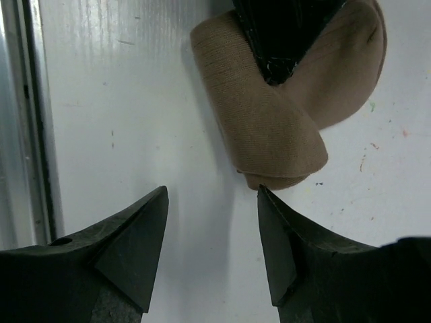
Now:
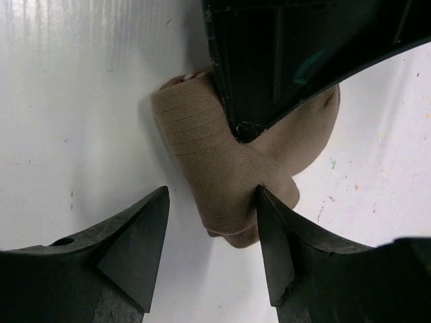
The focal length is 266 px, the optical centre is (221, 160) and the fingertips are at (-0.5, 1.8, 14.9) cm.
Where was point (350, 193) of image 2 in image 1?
[398, 140]
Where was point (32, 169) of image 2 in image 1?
[79, 110]
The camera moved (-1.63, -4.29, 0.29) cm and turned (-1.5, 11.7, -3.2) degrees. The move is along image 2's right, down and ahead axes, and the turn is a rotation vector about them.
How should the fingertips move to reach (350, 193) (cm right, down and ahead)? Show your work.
In image 1: (398, 140)
Lens distortion: small
With the camera's turn undone = (398, 140) rotated by (1.5, -11.7, 3.2) degrees = (329, 143)
Parallax in y = 143 − 193 = -50 px
Pixels from centre = 143 − 160 = -17 px
Depth = (focal length × move down − pixels from centre × move ahead) ÷ parallax = (266 × (-4.29) − (-17) × 0.29) ÷ (-50) = (-1141.14 − (-4.93)) ÷ (-50) = -1136.21 ÷ (-50) = 22.7 cm
Right of the camera ≈ 11.2 cm
Down from the camera ≈ 2.9 cm
Offset = (right, down, depth) − fingertips = (11.2, 2.9, 22.7) − (-0.5, 1.8, 14.9) = (11.7, 1.1, 7.8) cm
Would the fingertips close on that exact spot? no
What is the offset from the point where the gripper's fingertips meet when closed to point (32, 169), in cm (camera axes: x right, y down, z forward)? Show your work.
In image 1: (79, 110)
Lens distortion: small
With the camera's turn undone = (79, 110) rotated by (1.5, -11.7, 3.2) degrees = (2, 84)
Parallax in y = 84 − 169 = -85 px
Pixels from centre = 84 − 160 = -76 px
Depth = (focal length × move down − pixels from centre × move ahead) ÷ parallax = (266 × (-4.29) − (-76) × 0.29) ÷ (-85) = (-1141.14 − (-22.04)) ÷ (-85) = -1119.1 ÷ (-85) = 13.2 cm
Right of the camera = (x − centre x) × depth ÷ focal length = (32 − 221) × 13.2 ÷ 266 = -9.4 cm
Down from the camera = (y − centre y) × depth ÷ focal length = (169 − 160) × 13.2 ÷ 266 = 0.4 cm
Offset = (right, down, depth) − fingertips = (-9.4, 0.4, 13.2) − (-0.5, 1.8, 14.9) = (-8.9, -1.4, -1.7) cm
Would the fingertips close on that exact spot? no
